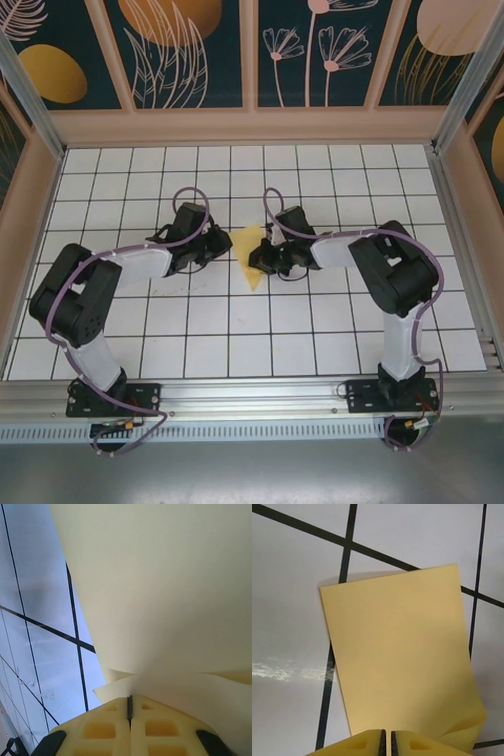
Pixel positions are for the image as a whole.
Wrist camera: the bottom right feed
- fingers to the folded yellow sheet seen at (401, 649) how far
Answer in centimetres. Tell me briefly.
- Right now, the folded yellow sheet seen at (401, 649) is 7 centimeters from the gripper tips.
